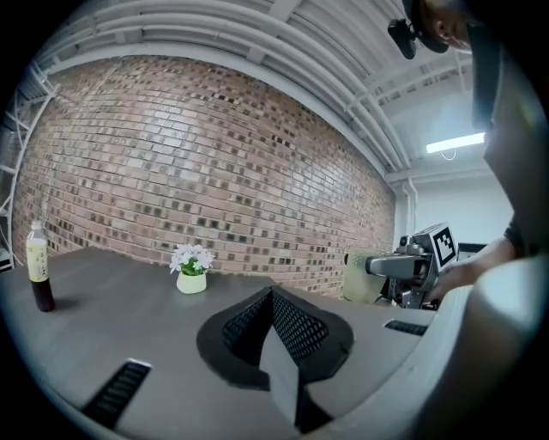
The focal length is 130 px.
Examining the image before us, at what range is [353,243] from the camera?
138.7 cm

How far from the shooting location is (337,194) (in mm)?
1228

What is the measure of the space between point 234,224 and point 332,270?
3.484 feet

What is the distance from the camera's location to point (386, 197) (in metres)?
1.978

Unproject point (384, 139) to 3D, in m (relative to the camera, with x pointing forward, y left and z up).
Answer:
(1.271, -1.504, 1.070)

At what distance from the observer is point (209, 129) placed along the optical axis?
0.693 metres

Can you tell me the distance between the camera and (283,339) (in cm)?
7.5

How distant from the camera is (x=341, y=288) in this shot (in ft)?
4.283

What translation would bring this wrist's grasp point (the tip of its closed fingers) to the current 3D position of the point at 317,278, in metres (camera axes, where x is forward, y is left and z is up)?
(1.000, -0.402, -0.510)

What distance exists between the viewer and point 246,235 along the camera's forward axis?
81.3cm

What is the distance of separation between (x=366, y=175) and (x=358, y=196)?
17.58 inches

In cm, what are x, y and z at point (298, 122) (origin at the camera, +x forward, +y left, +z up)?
(102.0, -23.1, 88.3)

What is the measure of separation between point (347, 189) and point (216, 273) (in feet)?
4.854

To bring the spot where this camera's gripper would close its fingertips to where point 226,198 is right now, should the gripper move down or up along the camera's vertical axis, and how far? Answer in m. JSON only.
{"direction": "up", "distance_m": 0.177}

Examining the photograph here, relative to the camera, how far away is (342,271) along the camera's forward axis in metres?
1.297

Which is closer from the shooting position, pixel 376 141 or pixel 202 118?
pixel 202 118

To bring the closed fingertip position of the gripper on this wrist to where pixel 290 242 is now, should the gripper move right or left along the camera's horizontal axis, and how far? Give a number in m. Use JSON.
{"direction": "right", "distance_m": 0.117}

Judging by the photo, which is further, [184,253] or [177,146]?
[177,146]

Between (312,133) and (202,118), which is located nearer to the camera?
(202,118)

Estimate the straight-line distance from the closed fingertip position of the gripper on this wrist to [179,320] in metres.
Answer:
0.422

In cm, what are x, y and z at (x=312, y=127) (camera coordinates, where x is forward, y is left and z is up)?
(109.7, -38.3, 89.7)

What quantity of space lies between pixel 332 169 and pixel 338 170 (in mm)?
109

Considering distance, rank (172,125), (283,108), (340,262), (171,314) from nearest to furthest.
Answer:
(171,314) → (172,125) → (283,108) → (340,262)

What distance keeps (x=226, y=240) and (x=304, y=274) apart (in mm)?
708

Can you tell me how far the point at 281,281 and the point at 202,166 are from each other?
96.5 cm

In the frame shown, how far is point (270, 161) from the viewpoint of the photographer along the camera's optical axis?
889 millimetres

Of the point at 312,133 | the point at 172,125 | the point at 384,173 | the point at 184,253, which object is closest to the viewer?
the point at 184,253
